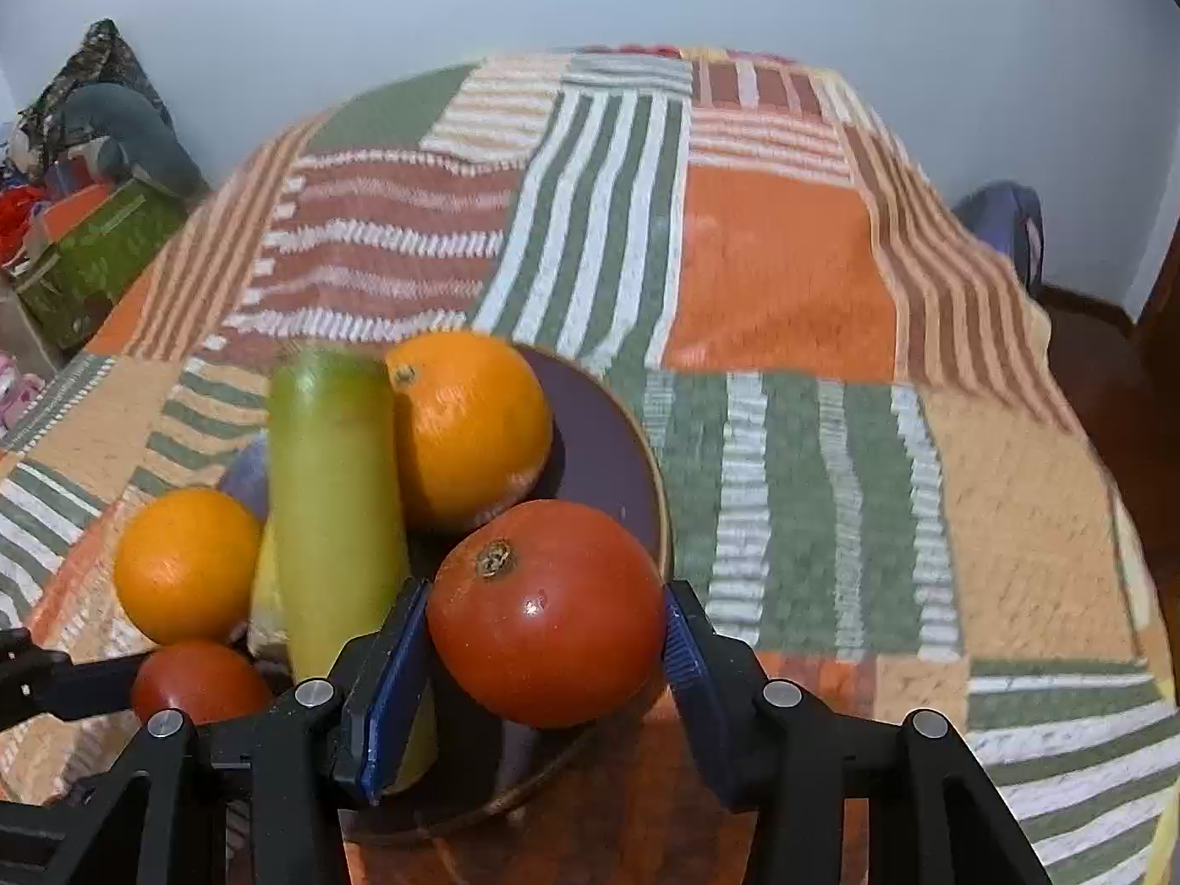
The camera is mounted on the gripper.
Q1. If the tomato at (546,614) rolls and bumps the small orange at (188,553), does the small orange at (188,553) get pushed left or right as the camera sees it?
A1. left

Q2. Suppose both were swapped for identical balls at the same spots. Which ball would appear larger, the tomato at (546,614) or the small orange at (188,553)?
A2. the tomato

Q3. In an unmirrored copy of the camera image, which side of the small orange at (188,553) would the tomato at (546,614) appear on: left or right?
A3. right

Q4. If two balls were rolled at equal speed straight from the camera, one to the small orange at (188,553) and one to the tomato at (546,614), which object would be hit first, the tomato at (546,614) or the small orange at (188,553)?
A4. the tomato

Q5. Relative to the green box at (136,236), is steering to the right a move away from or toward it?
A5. away from

